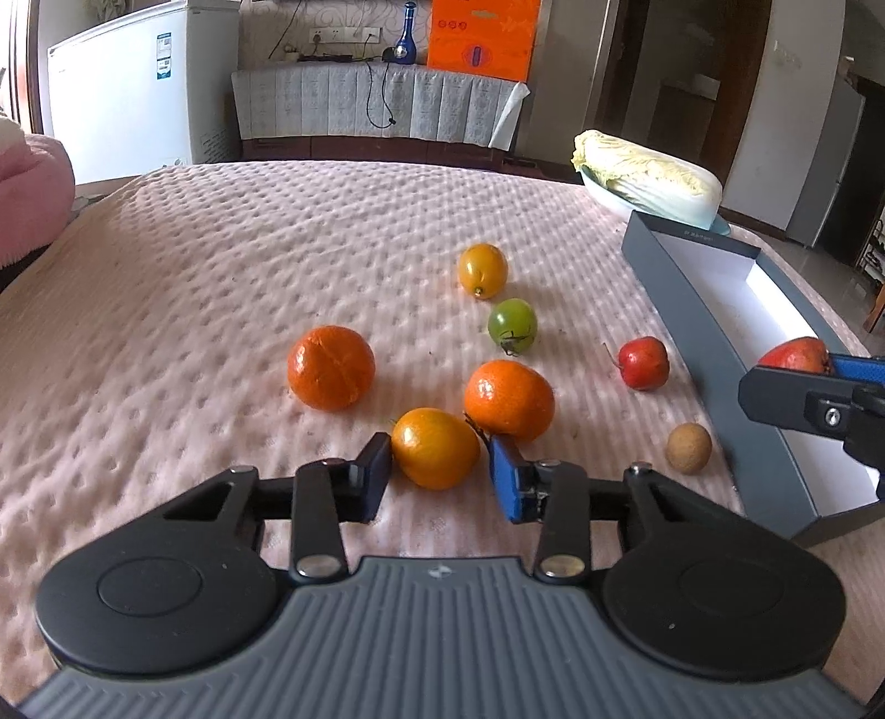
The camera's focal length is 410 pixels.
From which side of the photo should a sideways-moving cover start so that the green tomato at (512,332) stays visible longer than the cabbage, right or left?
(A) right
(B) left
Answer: (A)
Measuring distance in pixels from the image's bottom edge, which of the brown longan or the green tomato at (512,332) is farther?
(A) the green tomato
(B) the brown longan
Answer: (A)
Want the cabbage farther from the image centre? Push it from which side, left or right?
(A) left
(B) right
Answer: (A)
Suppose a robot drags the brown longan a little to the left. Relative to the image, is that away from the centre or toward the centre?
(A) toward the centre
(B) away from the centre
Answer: (A)
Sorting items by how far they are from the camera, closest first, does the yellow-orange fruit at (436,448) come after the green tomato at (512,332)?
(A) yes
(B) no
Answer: (B)
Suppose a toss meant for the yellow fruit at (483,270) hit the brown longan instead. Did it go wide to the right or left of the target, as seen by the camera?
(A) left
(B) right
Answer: (B)
